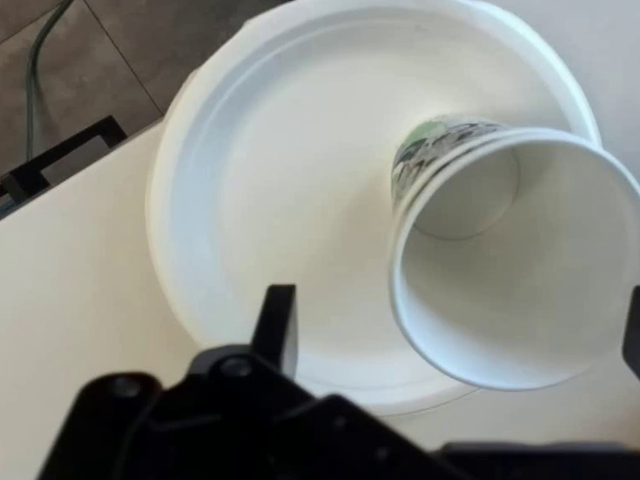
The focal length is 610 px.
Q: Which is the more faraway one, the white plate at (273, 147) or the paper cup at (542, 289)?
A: Looks like the white plate.
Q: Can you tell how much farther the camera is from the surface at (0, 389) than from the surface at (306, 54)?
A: By about 0.077 m.
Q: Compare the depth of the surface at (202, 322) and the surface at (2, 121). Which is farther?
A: The surface at (2, 121), by depth.
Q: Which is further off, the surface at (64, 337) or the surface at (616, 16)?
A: My answer is the surface at (64, 337).
